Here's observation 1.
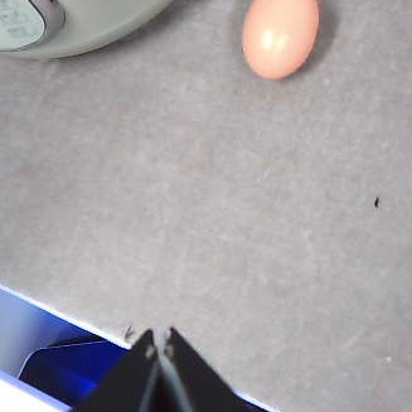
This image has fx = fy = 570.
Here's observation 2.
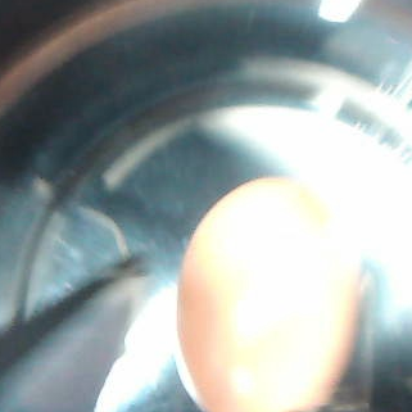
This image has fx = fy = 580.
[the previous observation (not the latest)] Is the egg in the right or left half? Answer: Right.
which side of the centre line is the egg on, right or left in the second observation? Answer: Right.
